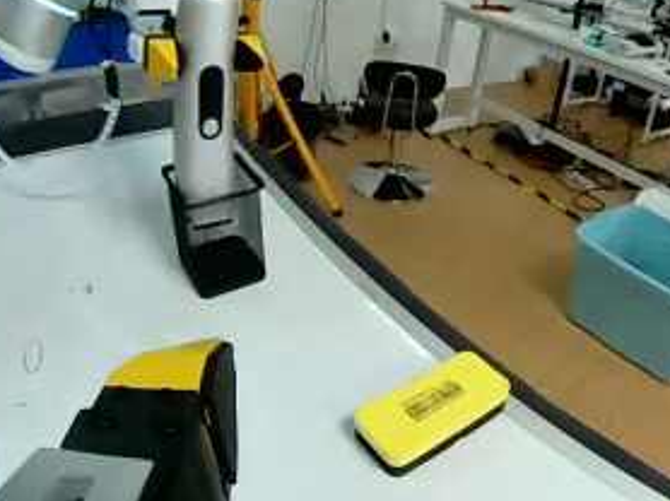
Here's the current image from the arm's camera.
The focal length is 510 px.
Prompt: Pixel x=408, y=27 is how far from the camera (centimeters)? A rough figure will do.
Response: 296 centimeters

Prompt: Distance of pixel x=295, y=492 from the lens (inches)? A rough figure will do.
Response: 12 inches

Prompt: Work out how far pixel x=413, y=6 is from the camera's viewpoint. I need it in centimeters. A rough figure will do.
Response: 288 centimeters

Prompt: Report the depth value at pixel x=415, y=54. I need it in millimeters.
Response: 3105 millimeters

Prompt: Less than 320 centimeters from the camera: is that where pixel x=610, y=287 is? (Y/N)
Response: Y

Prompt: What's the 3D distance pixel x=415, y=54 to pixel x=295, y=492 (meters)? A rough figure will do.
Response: 3.18 meters

